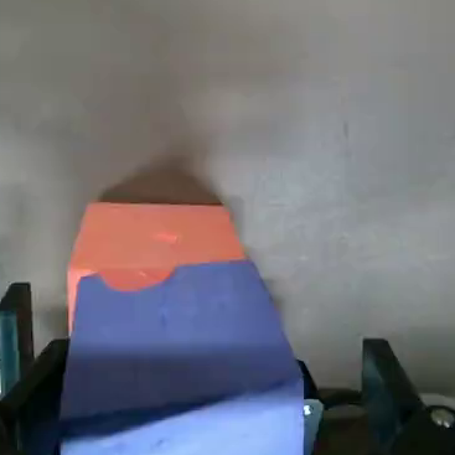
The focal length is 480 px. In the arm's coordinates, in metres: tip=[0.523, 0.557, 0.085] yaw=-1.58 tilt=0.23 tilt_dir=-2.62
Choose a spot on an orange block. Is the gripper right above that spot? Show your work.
Orange block: pixel (132, 243)
Where the gripper would land: (214, 238)
Offset right in the picture ~ -0.030 m
Offset up in the picture ~ 0.023 m
Picture right, in the arm's axes = (cos(yaw), sin(yaw)) = (cos(-1.58), sin(-1.58)) = (-0.009, -1.000)
Picture up, in the arm's axes = (-sin(yaw), cos(yaw)) = (1.000, -0.009)
Move = offset right * picture right + offset up * picture up = -0.030 * (-0.009, -1.000) + 0.023 * (1.000, -0.009) = (0.023, 0.030) m
Target = tip + move = (0.523, 0.557) + (0.023, 0.030) = (0.546, 0.587) m
Length of the move = sqrt(0.023**2 + 0.030**2) = 0.038 m
Lined up (within 0.02 m)? 0.038 >= 0.02, so no
